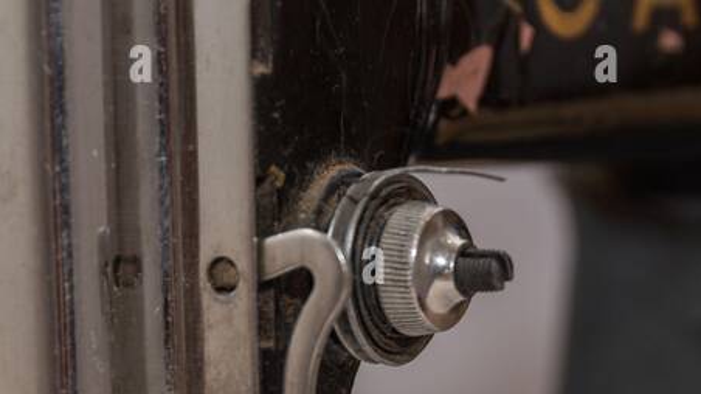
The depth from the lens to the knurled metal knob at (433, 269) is 54.7 cm.
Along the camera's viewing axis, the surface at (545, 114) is 61.6 cm out.
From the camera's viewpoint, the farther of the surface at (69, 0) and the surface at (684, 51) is the surface at (684, 51).
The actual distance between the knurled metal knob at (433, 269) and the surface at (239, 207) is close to 2.9 cm.
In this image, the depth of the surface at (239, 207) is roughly 54.4 cm.
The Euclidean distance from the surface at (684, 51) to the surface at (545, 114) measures 3.9 cm.
